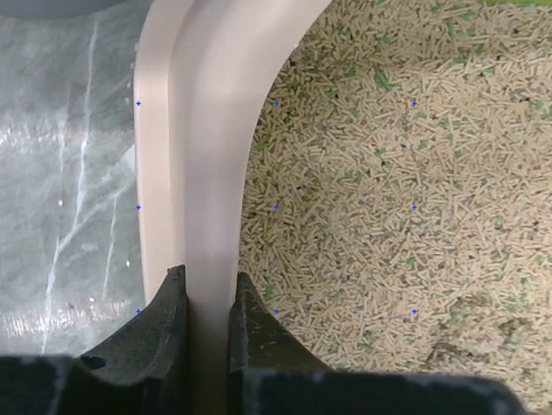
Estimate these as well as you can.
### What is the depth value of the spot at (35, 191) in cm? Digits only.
24.1

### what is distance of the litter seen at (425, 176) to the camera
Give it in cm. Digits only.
26.2

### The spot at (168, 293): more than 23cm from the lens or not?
no

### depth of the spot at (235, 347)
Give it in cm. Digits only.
8.5

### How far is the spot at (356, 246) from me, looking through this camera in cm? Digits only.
25.9

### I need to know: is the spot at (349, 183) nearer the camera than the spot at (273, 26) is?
no

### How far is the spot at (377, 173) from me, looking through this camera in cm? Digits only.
25.7

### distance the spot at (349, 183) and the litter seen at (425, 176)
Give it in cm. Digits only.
4.4

